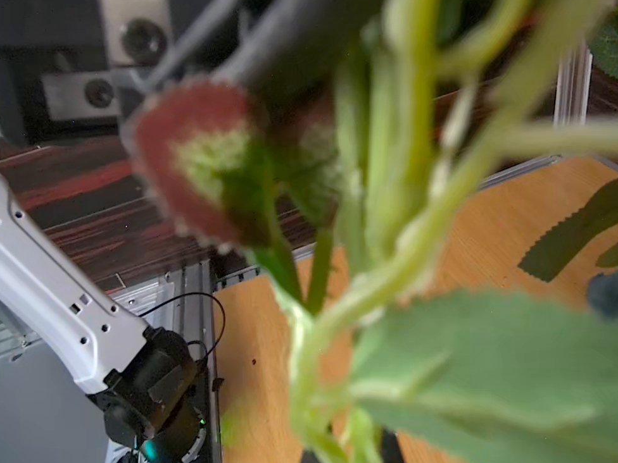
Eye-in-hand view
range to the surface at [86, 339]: 39 cm.
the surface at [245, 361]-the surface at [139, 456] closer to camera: The surface at [139, 456].
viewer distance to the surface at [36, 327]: 38 cm.
